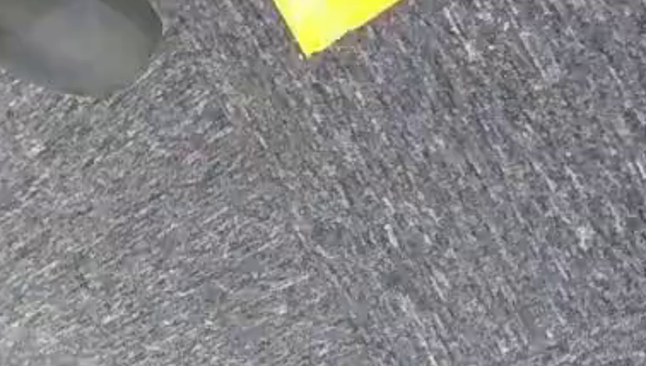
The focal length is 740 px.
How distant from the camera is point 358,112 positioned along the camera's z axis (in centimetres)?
64.5

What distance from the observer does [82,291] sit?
789 millimetres

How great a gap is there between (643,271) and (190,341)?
414 millimetres

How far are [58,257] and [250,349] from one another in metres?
0.242

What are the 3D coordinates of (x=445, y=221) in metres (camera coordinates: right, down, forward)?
(0.096, 0.033, 0.643)

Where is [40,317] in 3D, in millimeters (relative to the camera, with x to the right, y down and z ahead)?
(-331, 155, 820)

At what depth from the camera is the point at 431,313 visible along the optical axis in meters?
0.668

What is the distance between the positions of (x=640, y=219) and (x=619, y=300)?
6.5 cm

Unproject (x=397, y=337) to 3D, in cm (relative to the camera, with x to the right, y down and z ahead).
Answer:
(6.5, 14.0, 68.4)

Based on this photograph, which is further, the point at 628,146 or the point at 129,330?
the point at 129,330

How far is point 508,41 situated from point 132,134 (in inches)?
13.55

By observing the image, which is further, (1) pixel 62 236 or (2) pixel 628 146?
(1) pixel 62 236

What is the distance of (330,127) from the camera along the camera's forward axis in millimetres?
656

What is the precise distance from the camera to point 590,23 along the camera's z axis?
0.577 metres

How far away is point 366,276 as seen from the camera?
67.9 cm

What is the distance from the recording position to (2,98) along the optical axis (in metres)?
0.759

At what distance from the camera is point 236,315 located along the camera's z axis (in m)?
0.735

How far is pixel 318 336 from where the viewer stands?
71.0cm

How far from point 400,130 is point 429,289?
5.47 inches

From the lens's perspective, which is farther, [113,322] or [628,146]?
[113,322]

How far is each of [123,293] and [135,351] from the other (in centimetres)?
7.0
